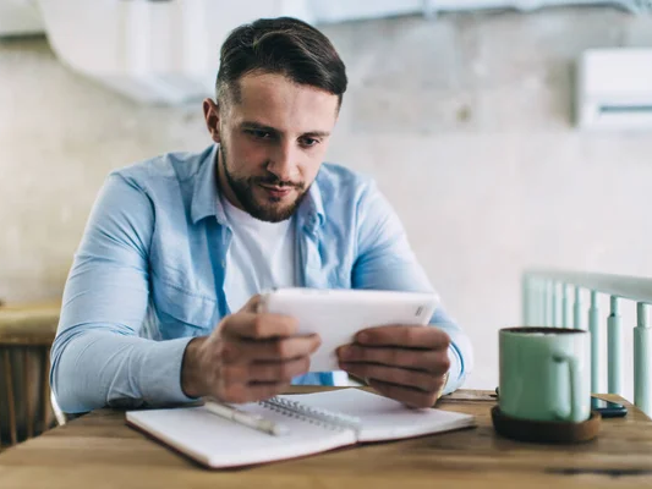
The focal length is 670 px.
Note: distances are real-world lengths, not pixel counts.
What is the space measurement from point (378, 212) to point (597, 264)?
2.14 m

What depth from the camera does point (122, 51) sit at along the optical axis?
2978 millimetres

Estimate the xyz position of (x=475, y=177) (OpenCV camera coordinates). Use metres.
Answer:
(0.75, -0.34, 3.40)

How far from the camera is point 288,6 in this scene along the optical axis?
2.94 m

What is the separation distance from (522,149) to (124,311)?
105 inches

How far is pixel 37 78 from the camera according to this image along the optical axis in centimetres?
368

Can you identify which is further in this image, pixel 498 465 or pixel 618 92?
pixel 618 92

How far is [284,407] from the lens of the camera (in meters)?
0.87

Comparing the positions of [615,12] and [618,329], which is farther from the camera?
[615,12]

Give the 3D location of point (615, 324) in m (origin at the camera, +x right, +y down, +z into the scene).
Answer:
(0.63, 0.17, 1.46)

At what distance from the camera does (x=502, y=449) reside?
72 cm

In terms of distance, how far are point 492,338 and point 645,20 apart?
1.72 meters

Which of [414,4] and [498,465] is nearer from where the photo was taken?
[498,465]

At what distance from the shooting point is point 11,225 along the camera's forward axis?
3.71m

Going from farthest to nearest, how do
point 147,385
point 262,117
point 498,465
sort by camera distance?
1. point 262,117
2. point 147,385
3. point 498,465

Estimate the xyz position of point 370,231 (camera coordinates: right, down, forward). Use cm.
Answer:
(10, -3, 154)

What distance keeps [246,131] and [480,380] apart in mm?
2441

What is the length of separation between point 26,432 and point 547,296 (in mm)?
1870

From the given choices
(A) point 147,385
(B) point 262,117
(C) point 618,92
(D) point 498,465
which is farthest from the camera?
(C) point 618,92

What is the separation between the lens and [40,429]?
2123 mm

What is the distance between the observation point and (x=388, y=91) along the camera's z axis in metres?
3.43

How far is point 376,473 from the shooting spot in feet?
2.08

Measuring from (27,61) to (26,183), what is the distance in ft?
2.19
